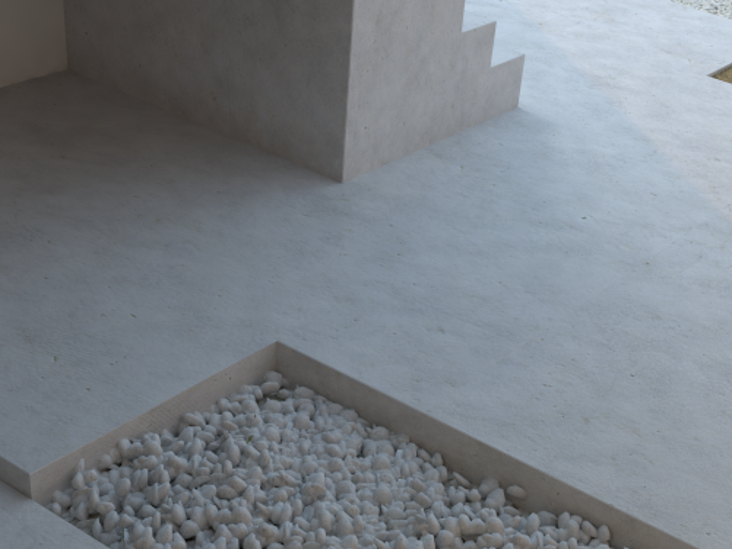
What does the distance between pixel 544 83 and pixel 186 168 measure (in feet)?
4.91

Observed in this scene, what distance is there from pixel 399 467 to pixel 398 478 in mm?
26

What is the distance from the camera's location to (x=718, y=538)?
2.46 meters

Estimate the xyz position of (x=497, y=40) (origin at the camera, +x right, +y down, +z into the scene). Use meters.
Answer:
(0.51, -0.89, 5.06)

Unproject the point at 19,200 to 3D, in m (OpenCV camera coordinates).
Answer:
(-0.90, -0.19, 3.52)

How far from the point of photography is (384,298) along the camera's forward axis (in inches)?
127

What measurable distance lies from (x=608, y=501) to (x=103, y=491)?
102cm

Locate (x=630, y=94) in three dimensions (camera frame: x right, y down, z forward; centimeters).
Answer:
(95, -64, 467)

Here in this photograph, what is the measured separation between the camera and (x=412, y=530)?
2530 millimetres

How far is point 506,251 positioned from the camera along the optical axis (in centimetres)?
349

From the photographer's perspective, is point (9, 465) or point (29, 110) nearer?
point (9, 465)

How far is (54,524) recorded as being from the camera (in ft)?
8.08

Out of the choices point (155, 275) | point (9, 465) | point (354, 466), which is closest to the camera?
point (9, 465)

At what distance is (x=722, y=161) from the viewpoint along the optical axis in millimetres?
4190

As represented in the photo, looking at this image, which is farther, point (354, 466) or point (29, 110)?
point (29, 110)

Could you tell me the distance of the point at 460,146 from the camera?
13.5 feet

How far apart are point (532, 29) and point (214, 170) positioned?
1906 millimetres

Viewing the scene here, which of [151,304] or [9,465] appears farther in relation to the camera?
[151,304]

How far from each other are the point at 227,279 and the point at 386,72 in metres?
0.89

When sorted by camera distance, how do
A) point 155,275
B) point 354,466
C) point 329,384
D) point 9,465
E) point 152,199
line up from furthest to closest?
point 152,199
point 155,275
point 329,384
point 354,466
point 9,465

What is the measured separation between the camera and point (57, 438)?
2.61 meters

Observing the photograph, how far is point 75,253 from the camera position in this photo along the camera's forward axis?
10.8 ft

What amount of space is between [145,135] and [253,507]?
1.72 m
